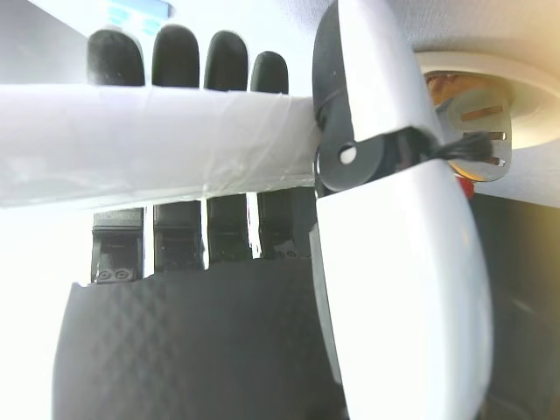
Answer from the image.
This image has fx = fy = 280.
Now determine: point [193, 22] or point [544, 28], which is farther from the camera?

point [193, 22]

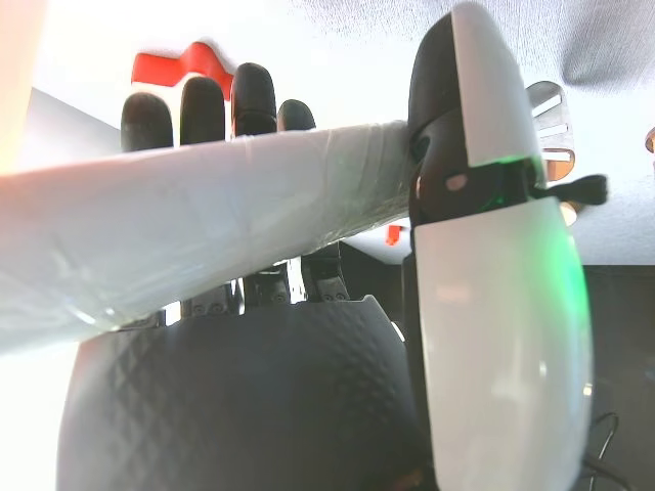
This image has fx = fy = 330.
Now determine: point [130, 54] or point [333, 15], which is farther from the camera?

point [130, 54]

